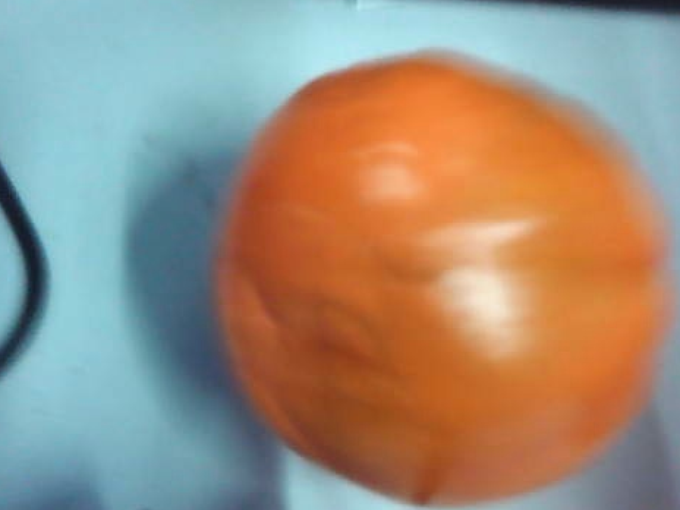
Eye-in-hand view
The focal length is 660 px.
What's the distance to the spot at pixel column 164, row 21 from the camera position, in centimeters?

17.7

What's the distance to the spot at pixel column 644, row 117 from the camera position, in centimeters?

19.4

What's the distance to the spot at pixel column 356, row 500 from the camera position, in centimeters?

14.4

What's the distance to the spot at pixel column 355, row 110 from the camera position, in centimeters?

10.1

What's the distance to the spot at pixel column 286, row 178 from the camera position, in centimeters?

10.0

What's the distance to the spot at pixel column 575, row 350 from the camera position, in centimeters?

9.4

